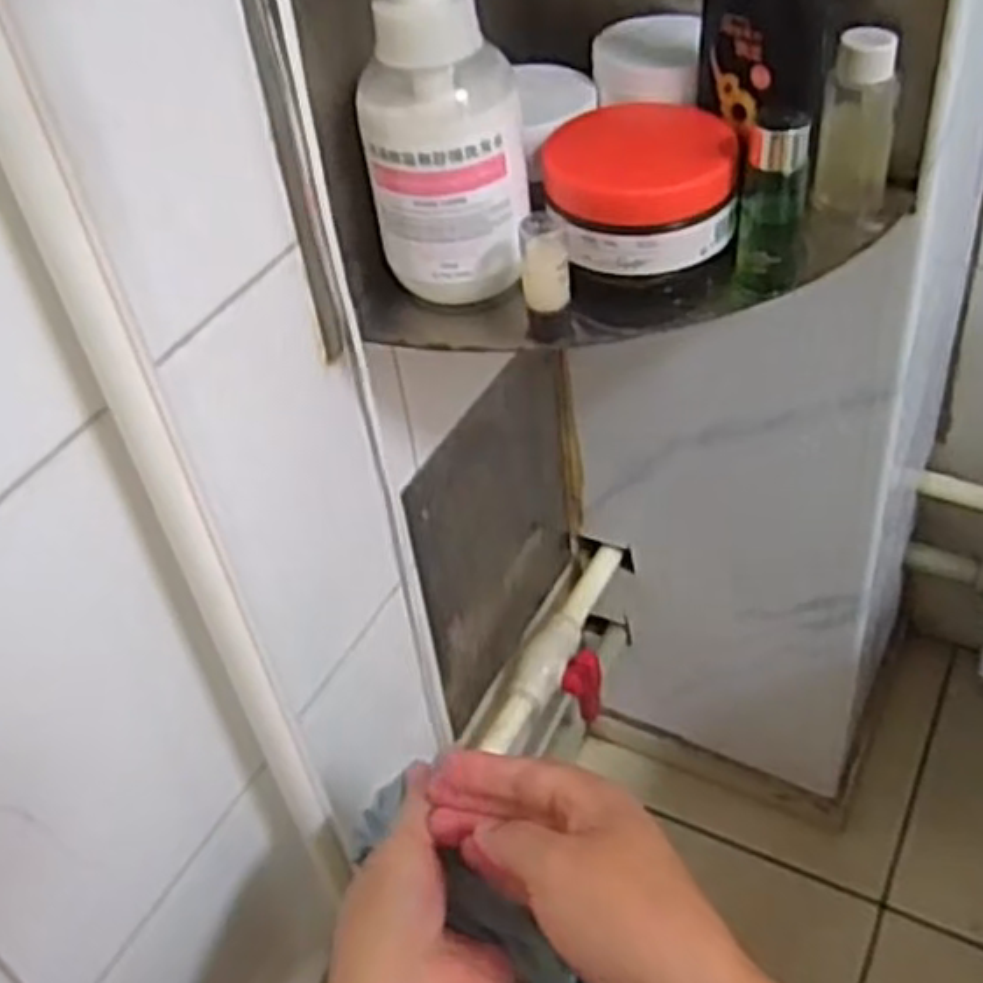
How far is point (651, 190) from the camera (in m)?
0.518
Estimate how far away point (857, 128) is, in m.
0.556
